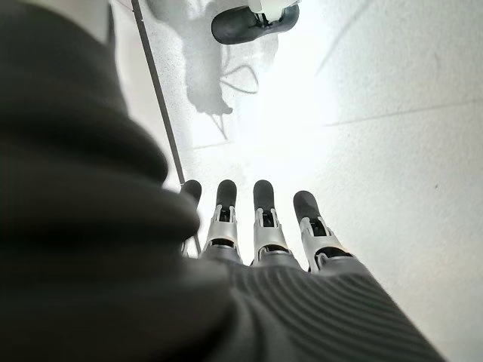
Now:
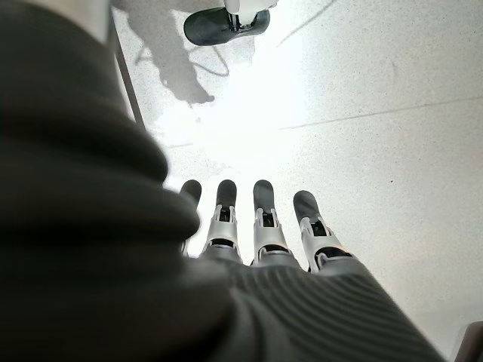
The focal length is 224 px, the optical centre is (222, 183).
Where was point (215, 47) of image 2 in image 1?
[242, 46]
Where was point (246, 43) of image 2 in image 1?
[274, 39]
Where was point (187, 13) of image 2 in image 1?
[214, 13]
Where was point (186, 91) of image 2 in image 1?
[212, 91]
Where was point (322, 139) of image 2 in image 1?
[356, 139]
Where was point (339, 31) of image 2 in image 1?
[375, 23]
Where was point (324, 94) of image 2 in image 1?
[358, 90]
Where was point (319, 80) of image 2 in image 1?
[353, 75]
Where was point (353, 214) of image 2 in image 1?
[391, 222]
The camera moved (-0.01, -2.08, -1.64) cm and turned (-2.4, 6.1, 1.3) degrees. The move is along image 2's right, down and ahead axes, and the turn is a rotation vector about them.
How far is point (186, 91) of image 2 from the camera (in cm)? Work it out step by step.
In image 1: (212, 91)
Lens distortion: small
With the camera's turn undone = (212, 91) rotated by (2.4, -6.1, -1.3) degrees = (185, 79)
Parallax in y = 79 - 91 = -12 px
Pixels from centre = 79 - 183 = -104 px
Depth = (focal length · move down - pixels from centre · move ahead) / parallax = (224 · (-2.08) - (-104) · (-1.64)) / (-12) = (-465.92 - 170.56) / (-12) = -636.48 / (-12) = 53.0 cm
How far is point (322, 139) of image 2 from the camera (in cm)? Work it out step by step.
In image 1: (356, 139)
Lens distortion: small
With the camera's turn undone = (356, 139) rotated by (2.4, -6.1, -1.3) degrees = (325, 129)
Parallax in y = 129 - 139 = -10 px
Pixels from centre = 129 - 183 = -54 px
Depth = (focal length · move down - pixels from centre · move ahead) / parallax = (224 · (-2.08) - (-54) · (-1.64)) / (-10) = (-465.92 - 88.56) / (-10) = -554.48 / (-10) = 55.4 cm
